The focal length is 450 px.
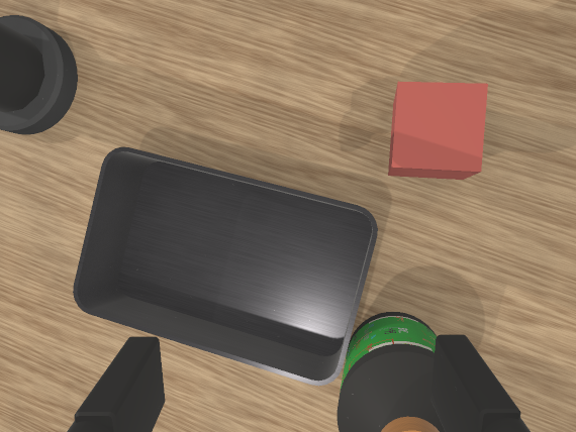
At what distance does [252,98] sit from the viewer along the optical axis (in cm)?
33.9

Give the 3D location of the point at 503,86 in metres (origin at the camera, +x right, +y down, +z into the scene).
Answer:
(0.149, -0.090, 0.306)

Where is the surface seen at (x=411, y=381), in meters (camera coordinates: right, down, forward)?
(0.058, 0.078, 0.207)

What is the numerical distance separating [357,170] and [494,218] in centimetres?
10.1

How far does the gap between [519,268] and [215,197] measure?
0.223 metres

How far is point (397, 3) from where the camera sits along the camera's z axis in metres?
0.320

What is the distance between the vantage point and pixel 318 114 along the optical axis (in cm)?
32.9

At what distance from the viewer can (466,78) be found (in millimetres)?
311

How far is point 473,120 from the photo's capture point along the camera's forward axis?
0.261 m

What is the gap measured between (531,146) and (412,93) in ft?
0.334

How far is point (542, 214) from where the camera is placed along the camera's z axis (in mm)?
301

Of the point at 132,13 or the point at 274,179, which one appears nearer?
the point at 274,179

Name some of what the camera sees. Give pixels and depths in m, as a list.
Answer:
- bin [225, 263]: 0.338 m
- cube [438, 129]: 0.264 m
- bottle [391, 396]: 0.203 m

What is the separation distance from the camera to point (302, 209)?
12.90 inches

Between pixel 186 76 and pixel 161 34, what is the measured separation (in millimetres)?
39

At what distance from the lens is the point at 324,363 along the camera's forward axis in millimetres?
306

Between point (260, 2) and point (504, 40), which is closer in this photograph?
point (504, 40)
